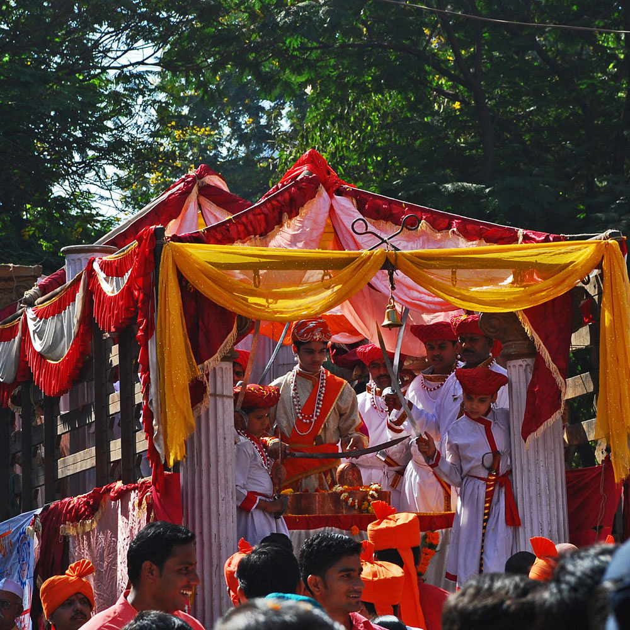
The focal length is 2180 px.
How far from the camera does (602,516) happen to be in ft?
53.7

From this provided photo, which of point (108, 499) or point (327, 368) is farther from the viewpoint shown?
point (327, 368)

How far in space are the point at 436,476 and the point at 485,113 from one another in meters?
12.3

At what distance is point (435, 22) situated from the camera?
3118 centimetres

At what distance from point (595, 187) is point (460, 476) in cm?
1271

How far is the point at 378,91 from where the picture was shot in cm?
3136

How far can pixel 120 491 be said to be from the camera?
53.1 feet

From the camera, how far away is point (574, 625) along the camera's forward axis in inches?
166

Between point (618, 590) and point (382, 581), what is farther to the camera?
point (382, 581)

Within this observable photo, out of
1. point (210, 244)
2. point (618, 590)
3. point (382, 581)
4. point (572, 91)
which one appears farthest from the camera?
point (572, 91)

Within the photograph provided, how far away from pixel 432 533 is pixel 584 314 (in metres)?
2.09

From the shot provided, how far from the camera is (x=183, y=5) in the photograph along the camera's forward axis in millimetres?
32950

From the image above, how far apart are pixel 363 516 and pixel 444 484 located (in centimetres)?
230

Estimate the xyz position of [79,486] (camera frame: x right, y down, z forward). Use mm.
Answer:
(-2099, 1531, 19483)

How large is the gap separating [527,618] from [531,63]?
26.5 meters

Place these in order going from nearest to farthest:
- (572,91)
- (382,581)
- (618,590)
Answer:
(618,590) < (382,581) < (572,91)

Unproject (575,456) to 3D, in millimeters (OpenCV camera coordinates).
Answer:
(2916, 1583, 24451)

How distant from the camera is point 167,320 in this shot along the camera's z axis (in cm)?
1484

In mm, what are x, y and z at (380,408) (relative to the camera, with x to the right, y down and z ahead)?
(630, 895, 20904)

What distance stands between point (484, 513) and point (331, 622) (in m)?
11.6

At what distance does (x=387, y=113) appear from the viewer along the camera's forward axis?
32741 mm

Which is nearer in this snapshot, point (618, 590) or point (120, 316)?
point (618, 590)

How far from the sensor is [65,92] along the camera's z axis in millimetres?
31604
